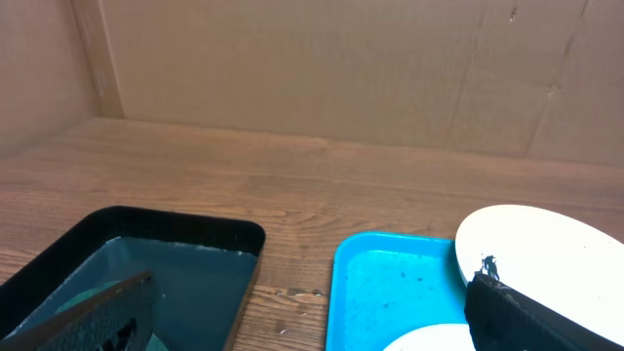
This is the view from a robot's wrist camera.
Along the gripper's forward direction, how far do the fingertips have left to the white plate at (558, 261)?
186 mm
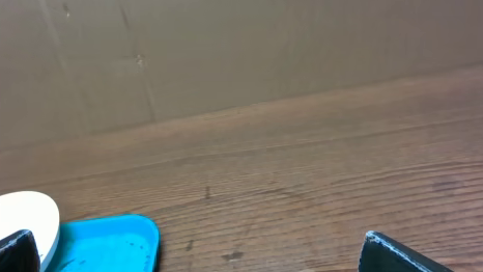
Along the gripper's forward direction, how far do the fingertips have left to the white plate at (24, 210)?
264 mm
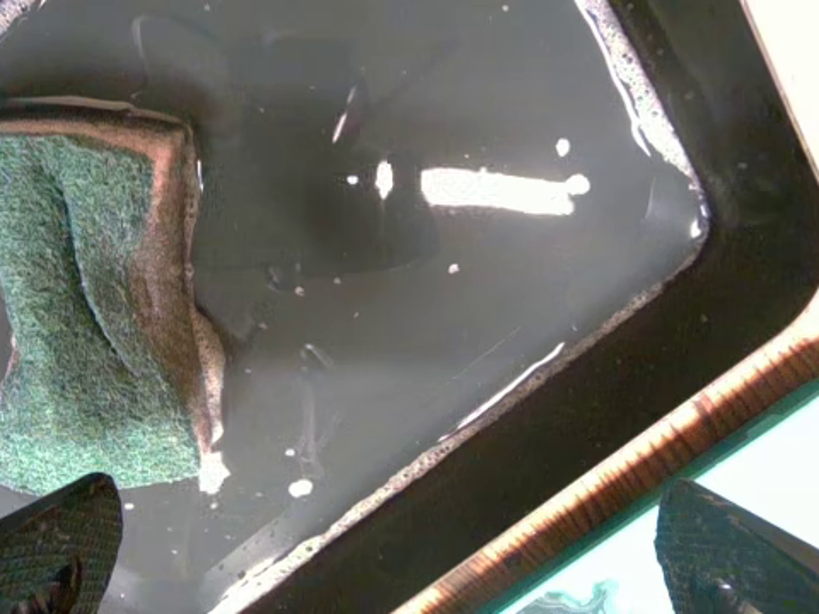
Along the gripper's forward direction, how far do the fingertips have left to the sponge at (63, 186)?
51 mm
